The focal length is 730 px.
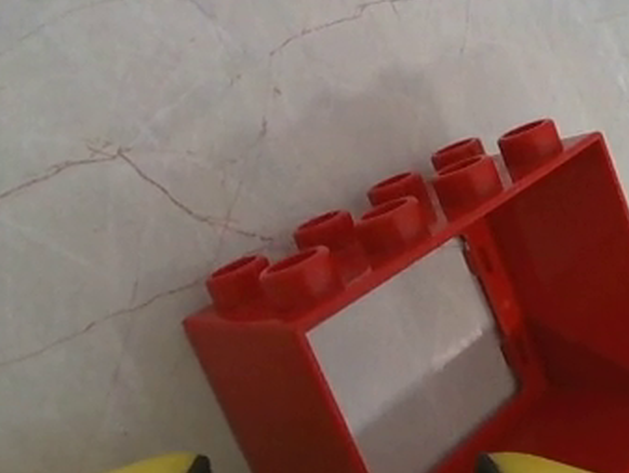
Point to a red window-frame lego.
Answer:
(600,306)

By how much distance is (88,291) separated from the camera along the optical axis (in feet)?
0.327

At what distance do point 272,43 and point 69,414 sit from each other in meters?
0.064

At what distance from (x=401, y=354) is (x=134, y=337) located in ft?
0.156

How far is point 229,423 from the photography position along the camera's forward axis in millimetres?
109

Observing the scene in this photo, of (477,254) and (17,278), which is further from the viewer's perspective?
(477,254)

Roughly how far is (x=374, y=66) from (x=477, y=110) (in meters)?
0.026

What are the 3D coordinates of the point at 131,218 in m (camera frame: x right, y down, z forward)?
(-0.026, -0.003, 0.104)

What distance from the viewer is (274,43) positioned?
0.119m

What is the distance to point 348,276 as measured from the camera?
89 millimetres

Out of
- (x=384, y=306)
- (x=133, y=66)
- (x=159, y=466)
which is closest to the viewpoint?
(x=159, y=466)

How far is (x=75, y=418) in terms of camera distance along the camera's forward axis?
0.098 metres

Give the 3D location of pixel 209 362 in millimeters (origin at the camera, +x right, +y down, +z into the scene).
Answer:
(-15, 18, 105)

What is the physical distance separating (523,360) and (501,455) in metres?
0.057

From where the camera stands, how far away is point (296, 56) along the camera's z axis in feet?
0.397

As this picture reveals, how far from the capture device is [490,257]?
13.7 centimetres

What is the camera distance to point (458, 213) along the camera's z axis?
9.7cm

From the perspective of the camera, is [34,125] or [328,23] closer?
[34,125]
